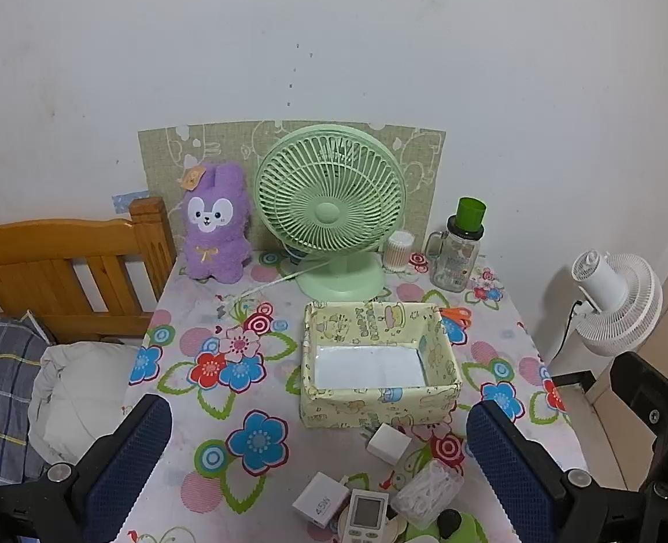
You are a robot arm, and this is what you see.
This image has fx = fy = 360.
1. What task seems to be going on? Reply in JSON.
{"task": "tidying small items on a table into an open box"}
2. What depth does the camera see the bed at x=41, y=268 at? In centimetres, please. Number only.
68.6
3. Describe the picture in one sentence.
Two dark gripper jaws face a table with a flowered cloth that holds a green fan, a purple plush toy, an open printed box and several small items, with a bed on the left and a white fan on the right.
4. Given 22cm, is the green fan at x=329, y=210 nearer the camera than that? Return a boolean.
False
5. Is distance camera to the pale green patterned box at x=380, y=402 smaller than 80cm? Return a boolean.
True
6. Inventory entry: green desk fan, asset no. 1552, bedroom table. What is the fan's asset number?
Asset no. 1552
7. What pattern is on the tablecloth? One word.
Floral
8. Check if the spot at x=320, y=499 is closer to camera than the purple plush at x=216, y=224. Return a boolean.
True
